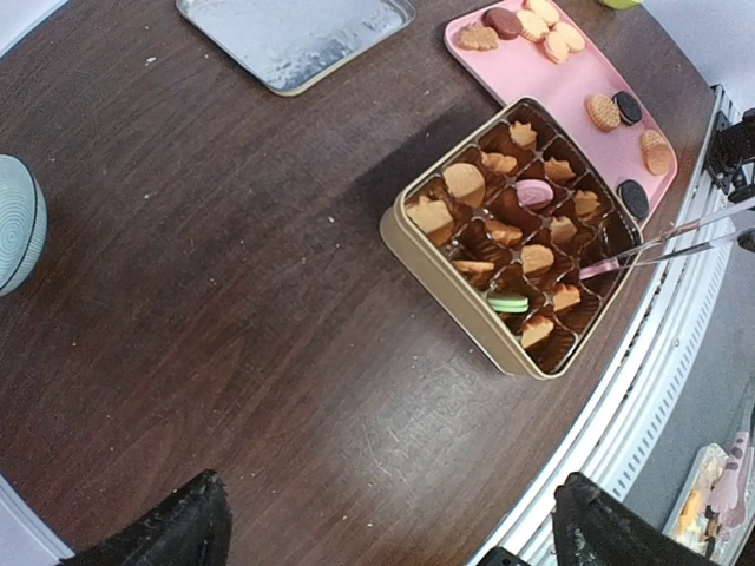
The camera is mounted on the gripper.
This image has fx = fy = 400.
fingertips to the pink cookie at (536, 193) under 100 mm?
[A] Yes [B] No
[B]
Would the jaws have to travel up or down in the wrist-cam image to be aimed directly at the pink tray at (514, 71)?
[A] down [B] up
[B]
Relative to my fingertips, how far to the side is the pink tray?
[A] 134 mm to the right [B] 134 mm to the left
[A]
tcp to the pink tray along the approach axis, how far
[A] 378 mm [B] 79 mm [C] 173 mm
[A]
